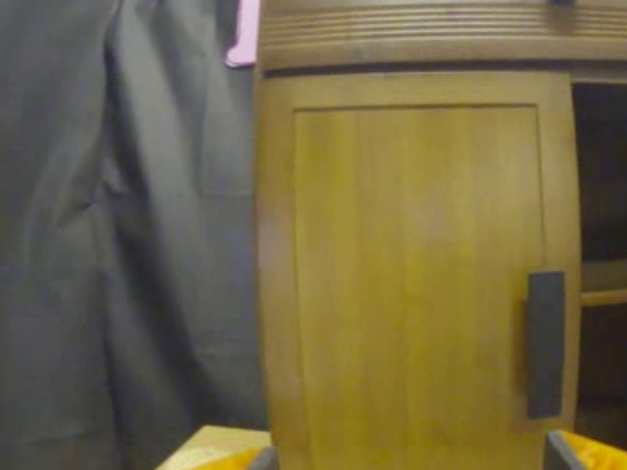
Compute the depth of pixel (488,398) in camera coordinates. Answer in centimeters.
About 32cm
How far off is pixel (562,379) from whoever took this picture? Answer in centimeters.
About 30cm
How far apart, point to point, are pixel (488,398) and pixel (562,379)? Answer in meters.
About 0.05m
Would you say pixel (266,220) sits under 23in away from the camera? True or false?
True
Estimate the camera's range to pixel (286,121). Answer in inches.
About 13in
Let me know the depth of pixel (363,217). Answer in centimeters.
About 33cm
